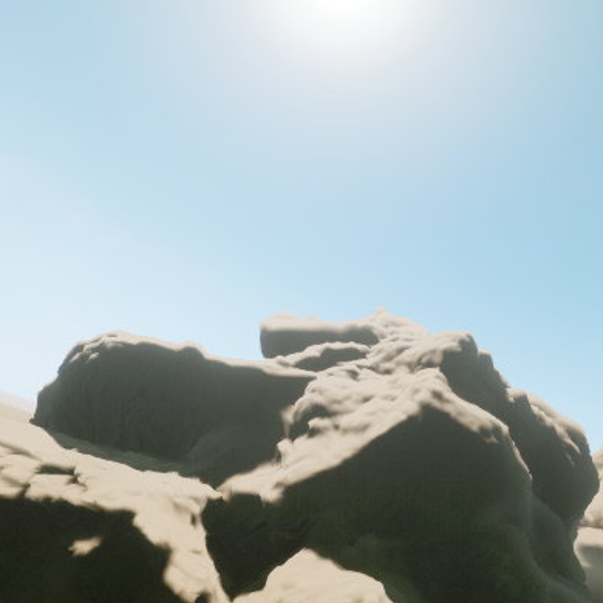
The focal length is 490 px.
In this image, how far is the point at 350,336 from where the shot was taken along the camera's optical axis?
215 ft

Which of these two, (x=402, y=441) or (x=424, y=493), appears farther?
(x=402, y=441)

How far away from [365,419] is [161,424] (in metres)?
21.4

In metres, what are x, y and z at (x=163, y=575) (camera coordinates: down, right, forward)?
(14.81, -7.33, 25.22)

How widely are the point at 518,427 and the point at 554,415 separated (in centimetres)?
1350

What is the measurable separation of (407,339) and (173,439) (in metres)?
29.3

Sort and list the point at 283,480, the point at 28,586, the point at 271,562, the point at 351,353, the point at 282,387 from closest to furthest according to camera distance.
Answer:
the point at 28,586 < the point at 271,562 < the point at 283,480 < the point at 282,387 < the point at 351,353

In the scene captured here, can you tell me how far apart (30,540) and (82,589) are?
679 centimetres

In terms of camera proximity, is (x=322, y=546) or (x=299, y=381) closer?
(x=322, y=546)

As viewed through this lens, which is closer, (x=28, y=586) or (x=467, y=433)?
(x=28, y=586)

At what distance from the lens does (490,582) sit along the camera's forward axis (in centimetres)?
3299

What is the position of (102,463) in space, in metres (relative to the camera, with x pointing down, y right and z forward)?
(11.69, -13.78, 34.78)

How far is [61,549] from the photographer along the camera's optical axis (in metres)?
28.1

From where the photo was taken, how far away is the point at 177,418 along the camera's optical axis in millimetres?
50516

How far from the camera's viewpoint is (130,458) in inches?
1658

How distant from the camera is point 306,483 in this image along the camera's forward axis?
117 feet

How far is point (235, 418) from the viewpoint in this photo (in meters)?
49.3

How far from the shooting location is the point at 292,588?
26.5m

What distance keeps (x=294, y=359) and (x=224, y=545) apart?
24301 millimetres

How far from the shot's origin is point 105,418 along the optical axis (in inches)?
1995

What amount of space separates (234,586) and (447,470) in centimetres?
1842

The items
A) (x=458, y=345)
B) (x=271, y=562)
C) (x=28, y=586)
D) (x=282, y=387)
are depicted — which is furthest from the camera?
(x=458, y=345)

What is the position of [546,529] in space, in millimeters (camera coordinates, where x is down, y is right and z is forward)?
(24588, 26214, 47552)
